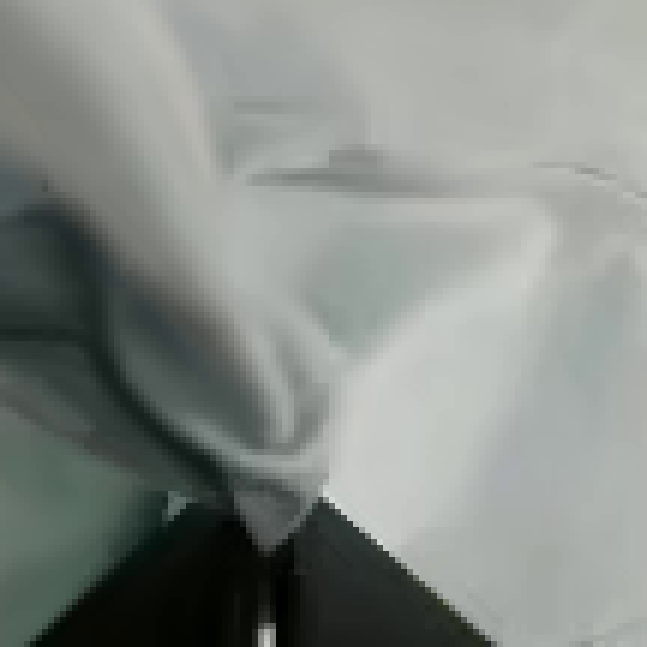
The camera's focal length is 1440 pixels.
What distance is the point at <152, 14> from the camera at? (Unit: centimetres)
Around 15.7 centimetres
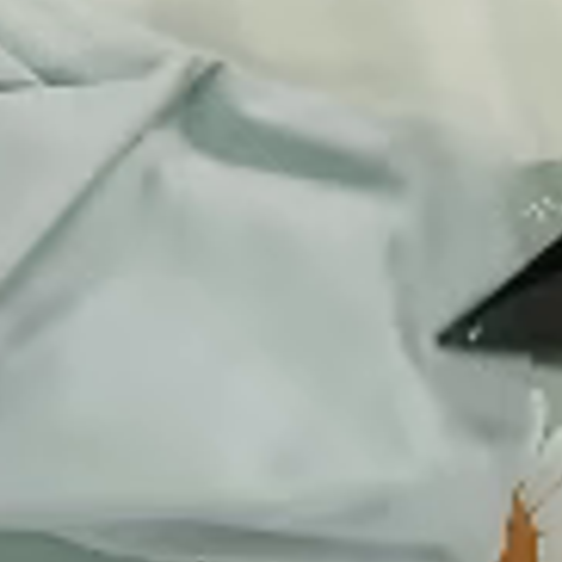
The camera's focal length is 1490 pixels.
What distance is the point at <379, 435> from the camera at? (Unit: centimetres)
Around 49.8 centimetres
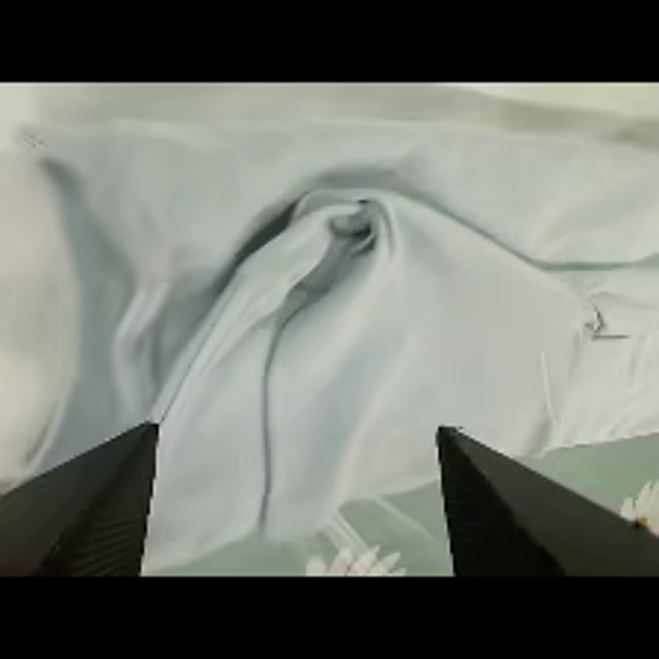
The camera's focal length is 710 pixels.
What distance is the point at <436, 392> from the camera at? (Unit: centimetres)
Around 35.0 centimetres
